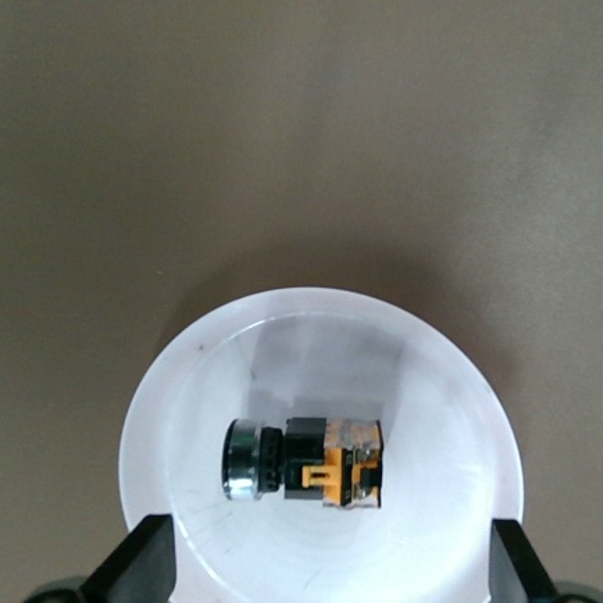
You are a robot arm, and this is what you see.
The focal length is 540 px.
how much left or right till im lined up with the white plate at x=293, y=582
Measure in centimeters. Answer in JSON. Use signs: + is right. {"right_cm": -2.8}
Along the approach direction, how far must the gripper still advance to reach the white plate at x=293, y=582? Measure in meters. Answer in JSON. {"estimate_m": 0.096}
